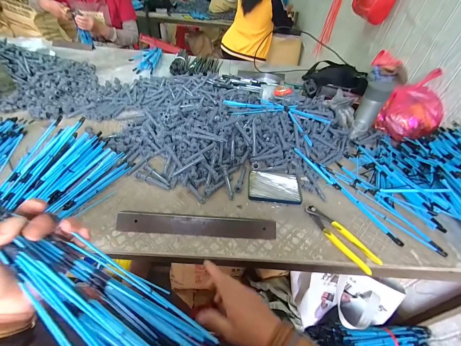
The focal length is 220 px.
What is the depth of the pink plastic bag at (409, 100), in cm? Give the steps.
Edge pixels: (429, 71), (429, 133)
Actual span across the view: about 20.7 cm
Span in the image = 133 - 71 = 62 px
Distance from the camera = focal length * actual span / span in the image = 220 * 20.7 / 62 = 73.5 cm
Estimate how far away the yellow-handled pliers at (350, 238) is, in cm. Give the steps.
Edge pixels: (305, 210), (370, 269)
Actual span across the view: about 18.4 cm
Span in the image = sqrt((370 - 305)^2 + (269 - 210)^2) = 88 px
Distance from the camera = focal length * actual span / span in the image = 220 * 18.4 / 88 = 46.0 cm
